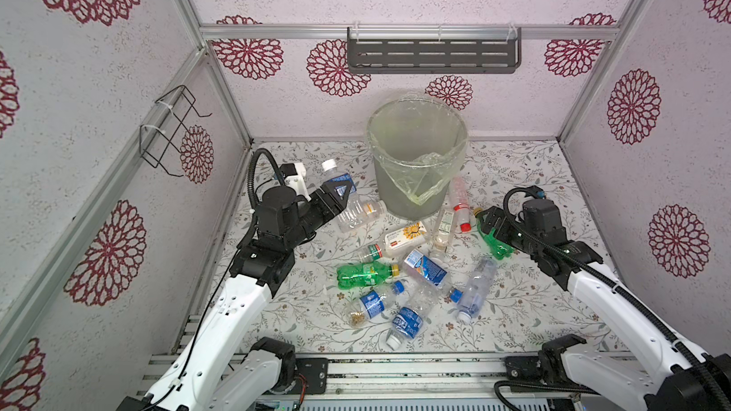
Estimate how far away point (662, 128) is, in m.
0.837
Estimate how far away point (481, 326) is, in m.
0.829
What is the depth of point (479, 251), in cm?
95.3
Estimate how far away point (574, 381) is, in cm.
62.7
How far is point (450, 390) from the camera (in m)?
0.747
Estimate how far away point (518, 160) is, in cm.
117.6
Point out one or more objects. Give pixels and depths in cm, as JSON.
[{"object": "white bottle red cap", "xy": [458, 192], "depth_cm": 102.0}, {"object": "green soda bottle yellow cap", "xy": [372, 273], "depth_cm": 85.6}, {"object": "translucent green bin liner", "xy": [410, 136], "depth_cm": 97.2}, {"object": "pepsi bottle blue cap", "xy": [371, 304], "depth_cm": 80.5}, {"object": "grey mesh waste bin", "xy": [417, 152], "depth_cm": 80.9}]
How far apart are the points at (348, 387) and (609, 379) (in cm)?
51.1
